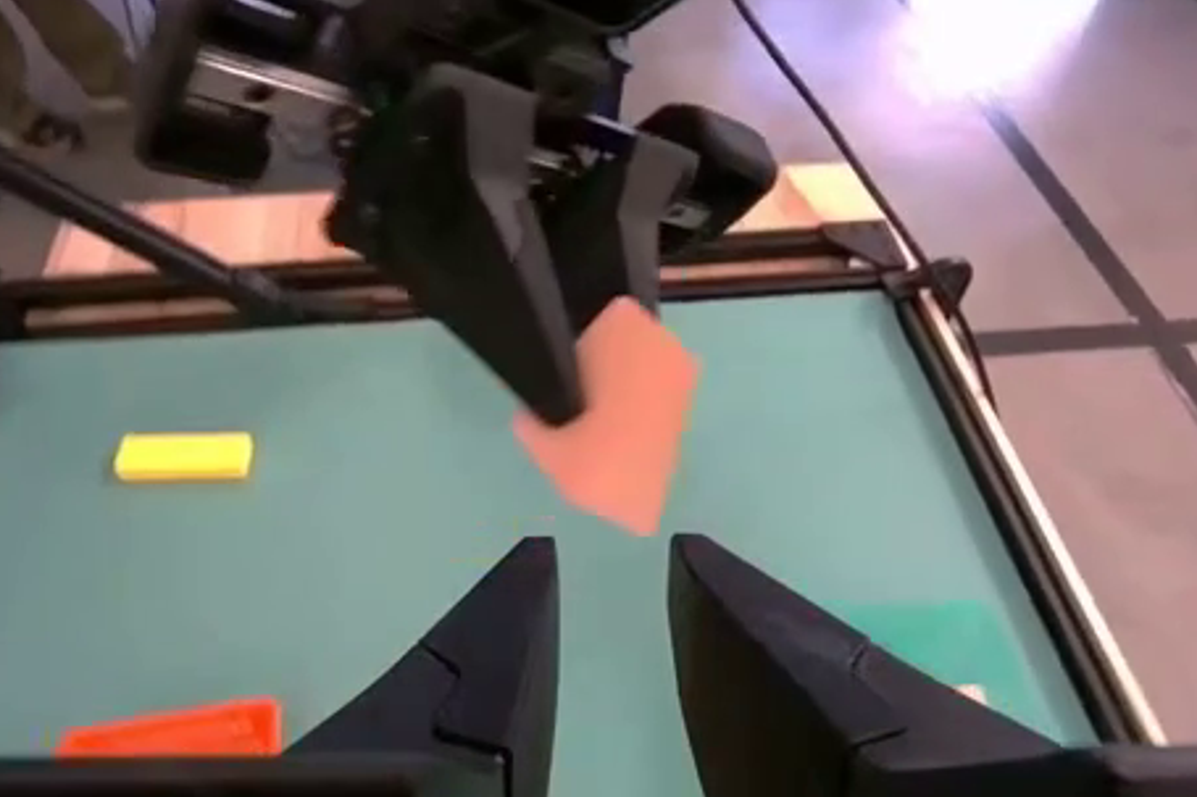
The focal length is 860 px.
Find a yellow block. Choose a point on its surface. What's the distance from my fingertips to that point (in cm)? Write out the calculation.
Where the fingertips would meet: pixel (633, 587), depth ≈ 10.9 cm
Yellow block: pixel (161, 456), depth ≈ 61.3 cm
Forward = object depth - fingertip depth = 61.3 - 10.9 = 50.4 cm
Right of the fingertips ≈ -28.9 cm
Down from the fingertips ≈ -0.8 cm
Straight-line distance = √(forward² + right² + down²) = √(50.4² + (-28.9)² + (-0.8)²) = 58.1 cm
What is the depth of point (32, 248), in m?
0.743
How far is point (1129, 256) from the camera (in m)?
2.161
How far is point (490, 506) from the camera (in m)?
0.603
